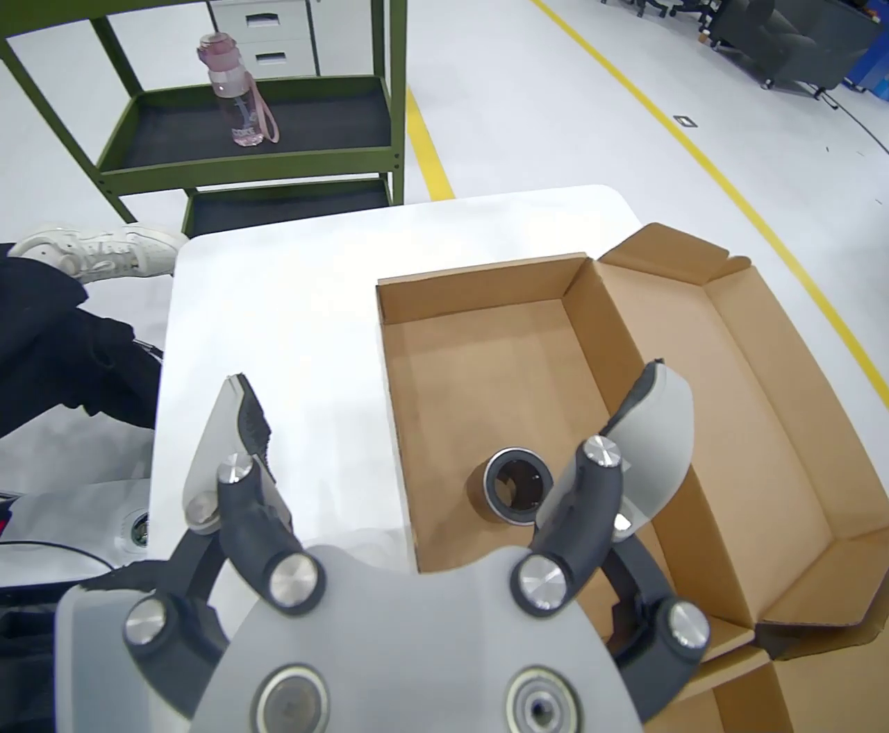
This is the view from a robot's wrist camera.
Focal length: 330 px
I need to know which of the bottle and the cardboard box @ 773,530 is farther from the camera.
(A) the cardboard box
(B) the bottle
B
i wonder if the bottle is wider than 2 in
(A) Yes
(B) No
A
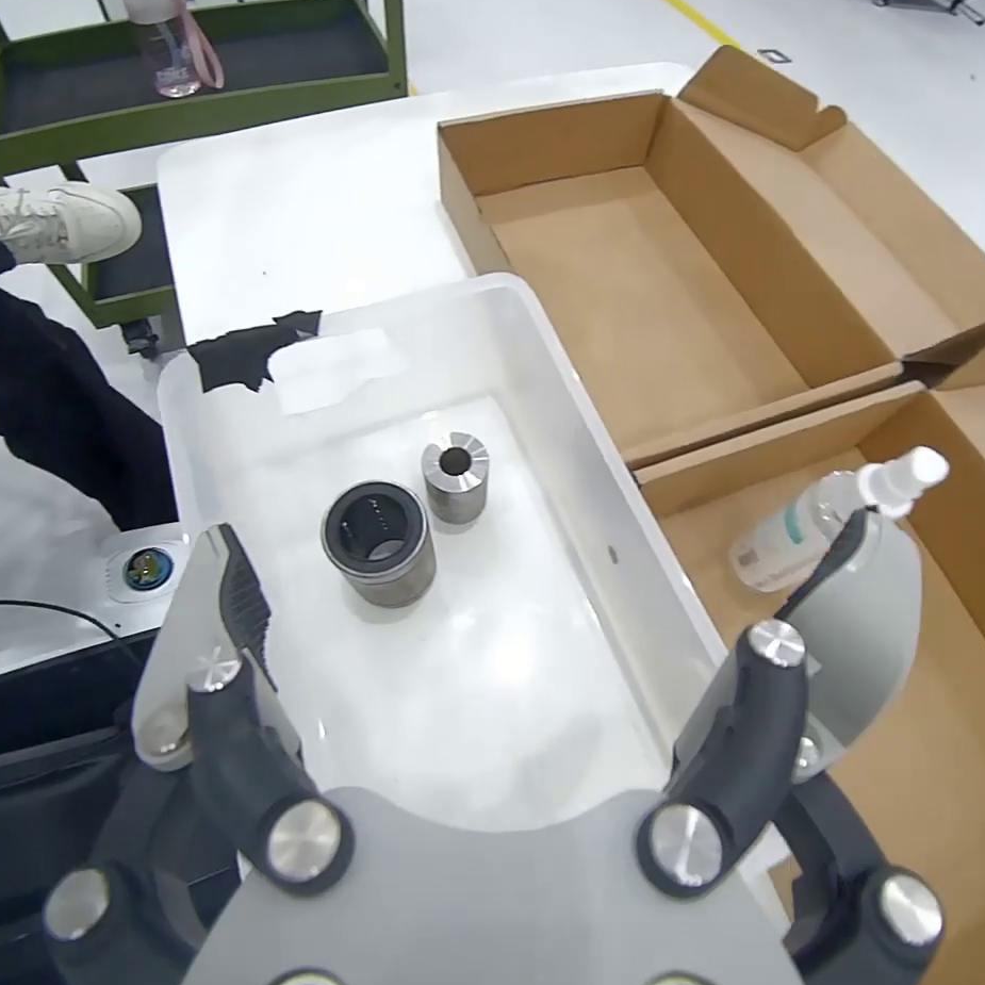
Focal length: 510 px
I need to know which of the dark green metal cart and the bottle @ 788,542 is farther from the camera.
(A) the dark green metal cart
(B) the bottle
A
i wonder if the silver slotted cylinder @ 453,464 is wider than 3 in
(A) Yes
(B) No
B
